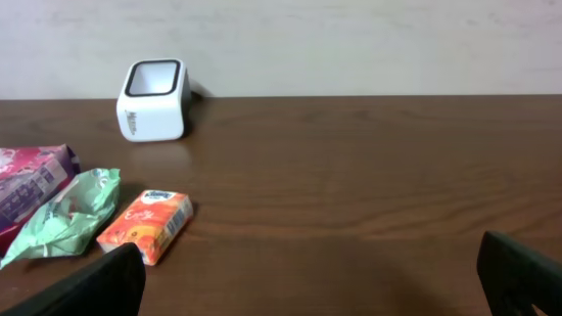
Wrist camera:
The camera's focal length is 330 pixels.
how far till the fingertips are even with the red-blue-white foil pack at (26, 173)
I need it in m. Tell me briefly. Roughly 0.207 m ahead of the tips.
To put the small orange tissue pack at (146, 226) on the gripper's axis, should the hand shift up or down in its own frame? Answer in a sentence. Move the gripper down.
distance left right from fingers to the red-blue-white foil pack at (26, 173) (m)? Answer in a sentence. That's 0.272 m to the left.
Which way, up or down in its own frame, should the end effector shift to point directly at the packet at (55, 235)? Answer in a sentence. Move down.
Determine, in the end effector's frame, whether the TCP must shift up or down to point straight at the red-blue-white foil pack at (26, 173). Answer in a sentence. It's down.
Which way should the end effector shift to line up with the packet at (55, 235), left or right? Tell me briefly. The packet at (55, 235)? left.
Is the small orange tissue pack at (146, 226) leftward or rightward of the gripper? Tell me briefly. From what I can see, left.
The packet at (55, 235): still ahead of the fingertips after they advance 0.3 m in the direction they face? no
